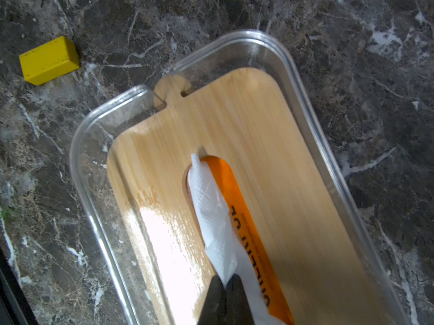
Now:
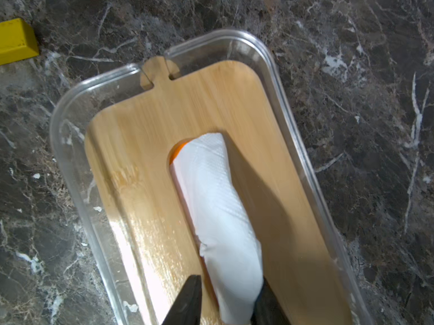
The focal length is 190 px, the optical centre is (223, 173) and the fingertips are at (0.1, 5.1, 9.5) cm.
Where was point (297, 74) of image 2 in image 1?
[336, 58]
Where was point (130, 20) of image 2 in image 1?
[157, 23]
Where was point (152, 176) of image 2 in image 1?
[168, 196]
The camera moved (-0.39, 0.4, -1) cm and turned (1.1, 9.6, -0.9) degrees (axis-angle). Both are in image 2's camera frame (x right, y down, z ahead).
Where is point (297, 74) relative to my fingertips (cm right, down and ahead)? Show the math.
Match in image 1: (336, 58)
Lens distortion: small
Corrected for the turn = (336, 58) rotated by (-1.1, -9.6, 0.9) degrees = (297, 73)
Shift in y = 73 - 74 = -1 px, too small to triangulate
Depth by eye ≈ 21.1 cm
Right of the camera ≈ 8.3 cm
Down from the camera ≈ -10.3 cm
Offset = (right, down, depth) - fingertips = (8.3, -10.3, 21.1) - (0.1, 5.1, 9.5) = (8.2, -15.4, 11.6) cm
Between the fingers? no
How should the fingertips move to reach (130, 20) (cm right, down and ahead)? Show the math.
Match in image 1: (157, 23)
Lens distortion: small
Corrected for the turn = (157, 23) rotated by (-1.1, -9.6, 0.9) degrees = (123, 17)
Shift in x = 123 - 130 = -7 px, too small to triangulate
Depth by eye ≈ 20.5 cm
Right of the camera ≈ -10.0 cm
Down from the camera ≈ -15.5 cm
Offset = (right, down, depth) - fingertips = (-10.0, -15.5, 20.5) - (0.1, 5.1, 9.5) = (-10.1, -20.6, 11.0) cm
Between the fingers? no
